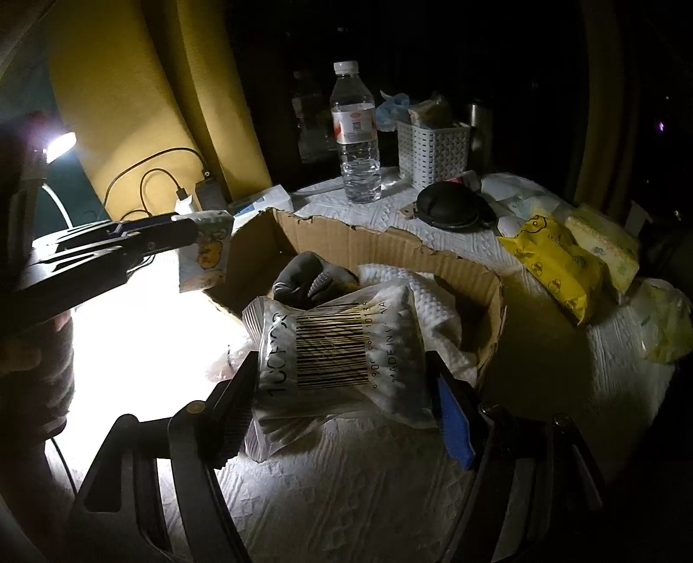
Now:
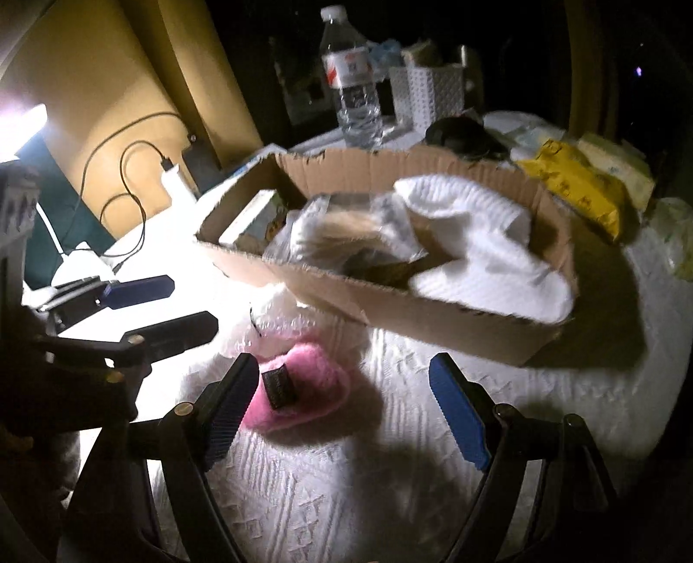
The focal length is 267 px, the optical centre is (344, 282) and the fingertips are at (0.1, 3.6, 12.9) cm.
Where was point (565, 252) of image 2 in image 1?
[488, 354]
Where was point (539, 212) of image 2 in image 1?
[489, 307]
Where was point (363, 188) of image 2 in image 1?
[341, 255]
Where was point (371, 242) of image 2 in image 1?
[324, 319]
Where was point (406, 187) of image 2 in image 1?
[363, 274]
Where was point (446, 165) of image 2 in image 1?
[411, 250]
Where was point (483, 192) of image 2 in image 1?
[421, 293]
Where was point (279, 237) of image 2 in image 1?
[256, 301]
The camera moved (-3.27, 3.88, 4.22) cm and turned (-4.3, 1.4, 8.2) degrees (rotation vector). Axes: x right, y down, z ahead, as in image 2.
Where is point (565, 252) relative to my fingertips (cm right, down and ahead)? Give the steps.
Same point in image 1: (488, 354)
Lens distortion: too large to triangulate
Estimated depth ≈ 11.4 cm
Right of the camera ≈ 12.8 cm
Down from the camera ≈ -1.8 cm
From the fingertips = (right, down, depth) - fingertips = (12.8, -1.8, 11.4) - (0.1, 3.6, 12.9) = (12.7, -5.4, -1.5) cm
Between the fingers? no
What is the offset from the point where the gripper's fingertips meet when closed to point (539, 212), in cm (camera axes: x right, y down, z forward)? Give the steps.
Same point in image 1: (489, 307)
Lens distortion: too large to triangulate
Estimated depth ≈ 16.3 cm
Right of the camera ≈ 15.3 cm
Down from the camera ≈ -5.5 cm
From the fingertips = (right, down, depth) - fingertips = (15.3, -5.5, 16.3) - (0.1, 3.6, 12.9) = (15.2, -9.1, 3.4) cm
Between the fingers? no
